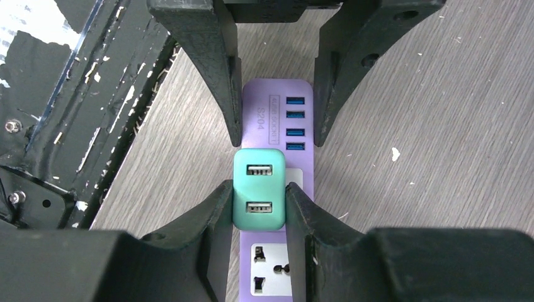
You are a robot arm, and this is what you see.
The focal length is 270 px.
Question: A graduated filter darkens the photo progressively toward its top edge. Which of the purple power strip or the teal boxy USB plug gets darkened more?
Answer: the purple power strip

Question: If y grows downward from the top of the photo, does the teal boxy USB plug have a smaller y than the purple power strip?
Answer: no

